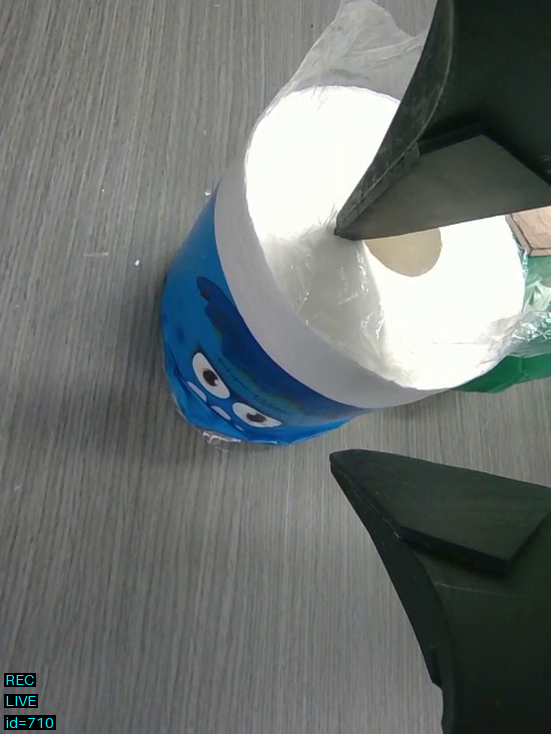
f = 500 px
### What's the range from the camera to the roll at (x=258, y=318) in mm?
Roughly 141 mm.

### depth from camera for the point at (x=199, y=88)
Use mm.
Roughly 260 mm.

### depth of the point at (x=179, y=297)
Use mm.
Roughly 179 mm.

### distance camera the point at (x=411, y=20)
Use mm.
Roughly 371 mm.

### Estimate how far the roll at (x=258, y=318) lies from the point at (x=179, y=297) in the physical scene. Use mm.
Roughly 50 mm.

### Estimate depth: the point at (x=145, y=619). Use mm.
Roughly 195 mm.

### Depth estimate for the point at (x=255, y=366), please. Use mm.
Roughly 156 mm.

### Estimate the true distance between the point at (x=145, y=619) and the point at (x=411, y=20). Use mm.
Roughly 439 mm.

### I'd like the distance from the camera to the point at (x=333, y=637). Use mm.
Roughly 231 mm.

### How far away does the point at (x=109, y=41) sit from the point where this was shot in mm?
Roughly 240 mm.

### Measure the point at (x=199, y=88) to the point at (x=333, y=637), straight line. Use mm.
Roughly 284 mm.

